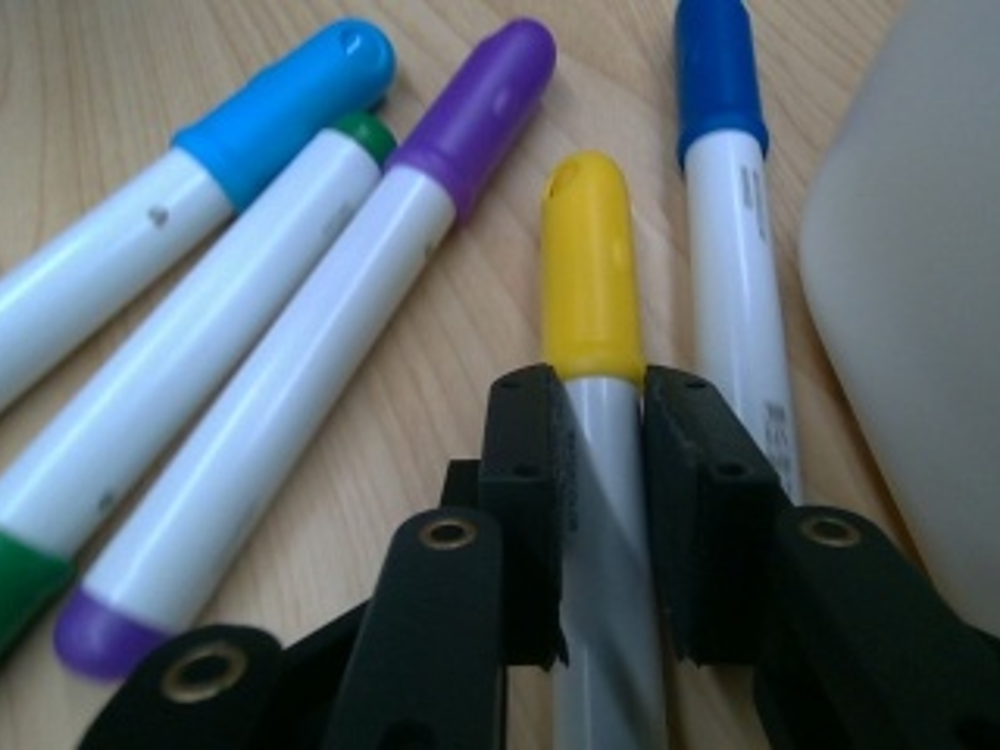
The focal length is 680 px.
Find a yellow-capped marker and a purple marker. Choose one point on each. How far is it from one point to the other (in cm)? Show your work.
Yellow-capped marker: pixel (592, 267), depth ≈ 10.9 cm
Purple marker: pixel (345, 342), depth ≈ 10.7 cm
Gap in the image plane ≈ 4.1 cm
Depth gap = 10.9 − 10.7 = 0.2 cm
Total distance = √(gap in the image plane² + depth gap²) = √(4.1² + 0.2²) = 4.1 cm
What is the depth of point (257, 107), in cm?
12.2
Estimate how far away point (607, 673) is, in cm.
7.5
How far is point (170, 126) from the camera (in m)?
0.14
